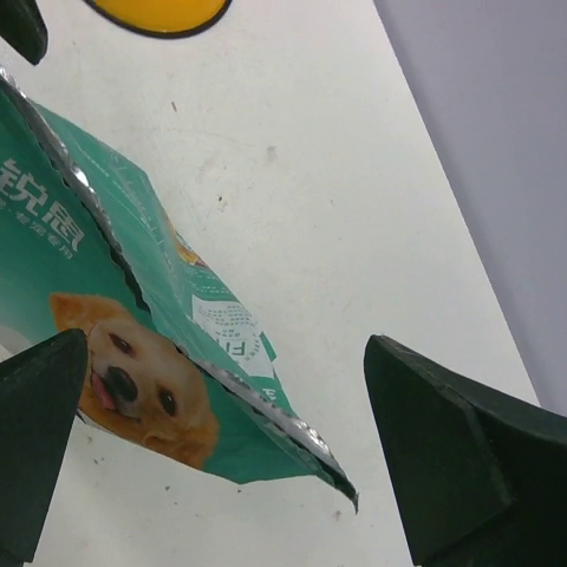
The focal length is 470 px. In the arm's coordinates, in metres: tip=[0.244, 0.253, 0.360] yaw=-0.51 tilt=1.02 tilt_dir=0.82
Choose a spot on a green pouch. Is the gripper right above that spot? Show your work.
Green pouch: pixel (54, 239)
Going straight down, the gripper lands at: (102, 334)
Gap right in the image ~ -0.052 m
Gap up in the image ~ 0.041 m
Image right, in the arm's axes = (cos(yaw), sin(yaw)) = (cos(-0.51), sin(-0.51)) = (0.873, -0.488)
Image up, in the arm's axes = (-sin(yaw), cos(yaw)) = (0.488, 0.873)
Move = gap right * image right + gap up * image up = -0.052 * (0.873, -0.488) + 0.041 * (0.488, 0.873) = (-0.025, 0.061) m
Goal = tip + move = (0.244, 0.253) + (-0.025, 0.061) = (0.219, 0.314) m
Distance to move = sqrt((-0.025)**2 + 0.061**2) = 0.066 m
Lined up (within 0.02 m)? 0.066 >= 0.02, so no
